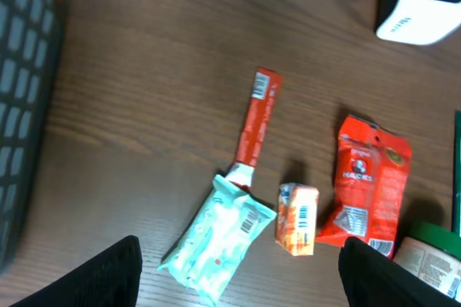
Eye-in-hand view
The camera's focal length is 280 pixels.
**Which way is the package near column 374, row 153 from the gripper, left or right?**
Pretty sure it's right.

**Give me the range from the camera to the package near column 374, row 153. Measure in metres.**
It's 0.328 m away.

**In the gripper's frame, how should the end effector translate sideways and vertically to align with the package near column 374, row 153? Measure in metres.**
The gripper should go 0.162 m right and 0.071 m down.

